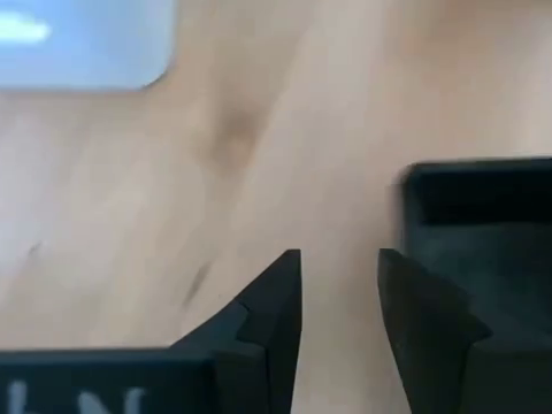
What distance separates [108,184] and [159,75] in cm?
7.1

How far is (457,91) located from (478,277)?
0.375ft

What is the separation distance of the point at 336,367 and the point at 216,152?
5.38 inches

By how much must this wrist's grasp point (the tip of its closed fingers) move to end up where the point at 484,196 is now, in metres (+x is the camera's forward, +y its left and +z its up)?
(0.057, -0.077, 0.024)

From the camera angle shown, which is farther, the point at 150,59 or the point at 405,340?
the point at 150,59

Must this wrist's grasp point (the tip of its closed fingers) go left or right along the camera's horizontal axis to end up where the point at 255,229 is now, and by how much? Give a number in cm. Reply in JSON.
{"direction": "left", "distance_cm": 3.1}

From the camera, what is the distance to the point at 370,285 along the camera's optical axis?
193mm

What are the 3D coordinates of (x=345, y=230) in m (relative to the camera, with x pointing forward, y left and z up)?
(0.202, -0.039, -0.013)

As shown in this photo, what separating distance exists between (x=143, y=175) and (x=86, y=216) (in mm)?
39

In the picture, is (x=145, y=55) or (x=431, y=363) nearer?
(x=431, y=363)

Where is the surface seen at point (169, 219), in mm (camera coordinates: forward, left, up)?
(214, 59, -7)

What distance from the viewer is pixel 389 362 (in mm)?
181

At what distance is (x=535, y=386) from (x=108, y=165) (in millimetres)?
232

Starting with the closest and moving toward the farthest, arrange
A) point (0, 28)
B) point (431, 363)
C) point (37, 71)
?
point (431, 363) → point (0, 28) → point (37, 71)

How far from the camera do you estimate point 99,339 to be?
0.198 m

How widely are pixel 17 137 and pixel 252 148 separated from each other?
5.75 inches

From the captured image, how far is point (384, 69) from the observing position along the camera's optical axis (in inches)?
8.96

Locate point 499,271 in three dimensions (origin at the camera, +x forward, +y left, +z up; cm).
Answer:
(18.3, -11.8, -3.4)

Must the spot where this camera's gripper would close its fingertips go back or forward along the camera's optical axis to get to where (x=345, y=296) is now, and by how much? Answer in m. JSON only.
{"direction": "forward", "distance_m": 0.085}

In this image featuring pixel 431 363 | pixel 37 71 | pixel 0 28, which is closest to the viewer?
pixel 431 363

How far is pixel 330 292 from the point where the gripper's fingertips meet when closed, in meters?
0.090

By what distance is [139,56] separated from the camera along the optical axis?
20.4 centimetres

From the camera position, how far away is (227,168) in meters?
0.220

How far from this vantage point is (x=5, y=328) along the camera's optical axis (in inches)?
8.02

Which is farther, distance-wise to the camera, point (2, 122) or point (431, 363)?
point (2, 122)

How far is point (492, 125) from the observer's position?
21.0 centimetres

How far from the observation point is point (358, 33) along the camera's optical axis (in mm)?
237
